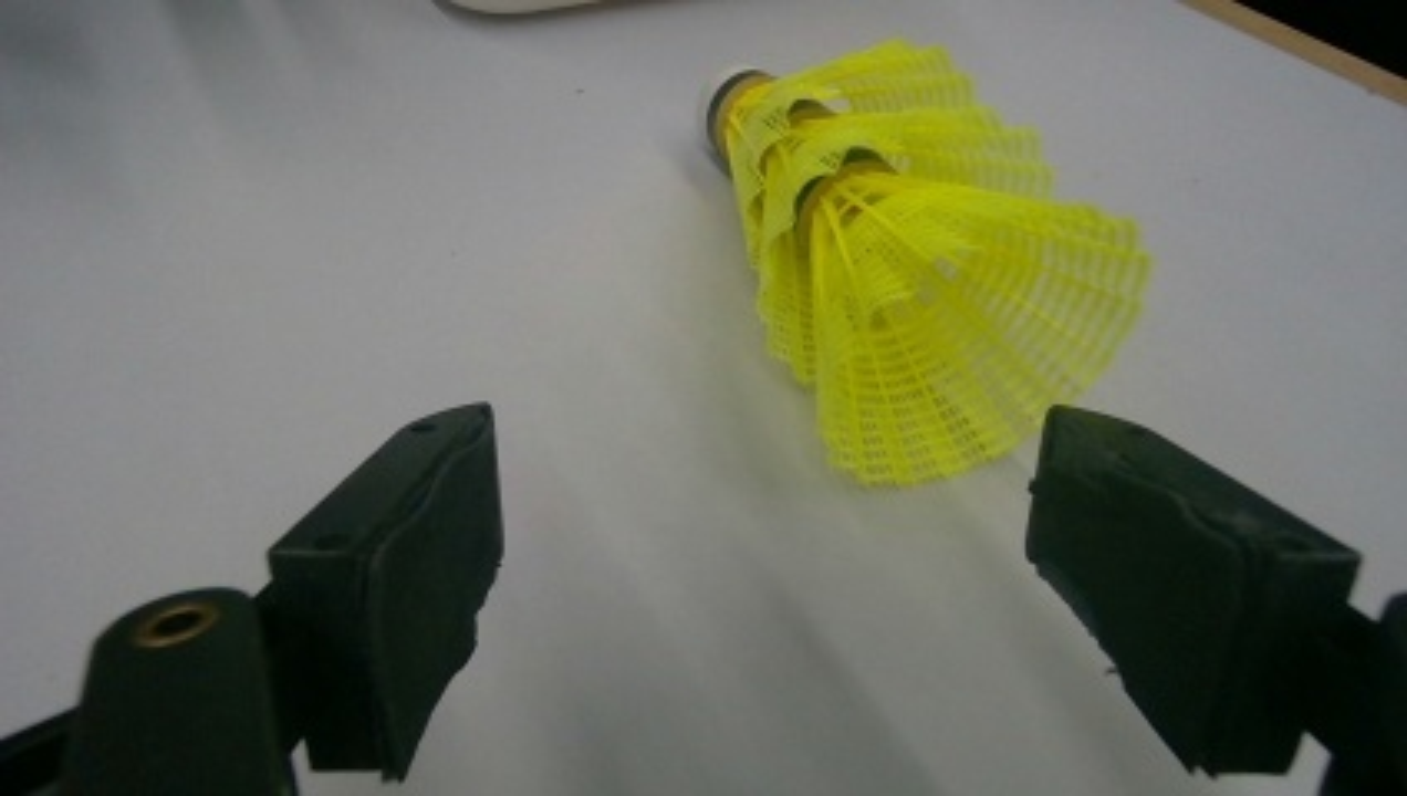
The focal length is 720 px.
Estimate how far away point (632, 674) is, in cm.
12.2
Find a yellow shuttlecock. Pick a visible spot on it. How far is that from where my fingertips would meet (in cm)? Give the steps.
Where the fingertips would meet: at (759, 439), depth ≈ 11.2 cm
Yellow shuttlecock: at (954, 356), depth ≈ 15.6 cm
Forward = object depth - fingertip depth = 15.6 - 11.2 = 4.4 cm
Right of the fingertips ≈ 4.6 cm
Down from the fingertips ≈ -1.5 cm
Total distance = √(forward² + right² + down²) = √(4.4² + 4.6² + (-1.5)²) = 6.5 cm
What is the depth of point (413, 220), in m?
0.190
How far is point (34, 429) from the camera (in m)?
0.140
